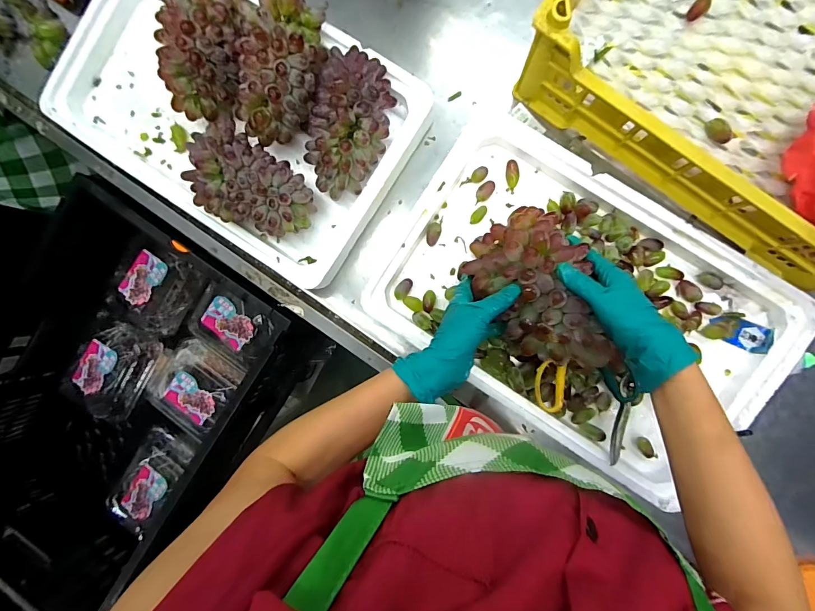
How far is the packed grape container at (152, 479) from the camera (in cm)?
70.1
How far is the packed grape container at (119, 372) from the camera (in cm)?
71.4
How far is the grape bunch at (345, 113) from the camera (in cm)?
46.2
